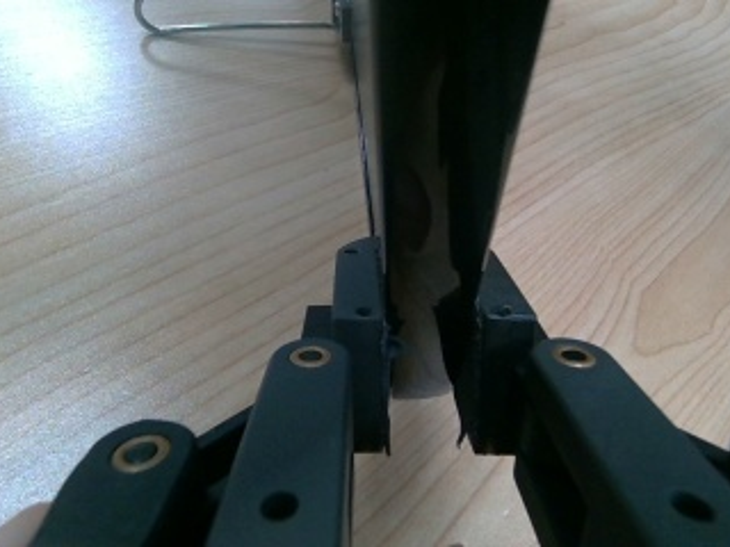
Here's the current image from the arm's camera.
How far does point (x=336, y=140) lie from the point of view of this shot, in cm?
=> 16.4 cm.
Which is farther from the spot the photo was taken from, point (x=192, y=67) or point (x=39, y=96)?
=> Point (x=192, y=67).
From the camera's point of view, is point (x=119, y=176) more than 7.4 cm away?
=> Yes.
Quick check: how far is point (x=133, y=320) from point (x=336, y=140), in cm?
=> 8.7 cm.
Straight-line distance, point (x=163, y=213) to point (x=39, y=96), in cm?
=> 5.5 cm.
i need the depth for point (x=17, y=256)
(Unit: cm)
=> 11.4 cm.
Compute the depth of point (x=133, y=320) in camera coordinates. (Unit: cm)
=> 11.3 cm.
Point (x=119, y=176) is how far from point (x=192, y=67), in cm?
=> 5.4 cm.
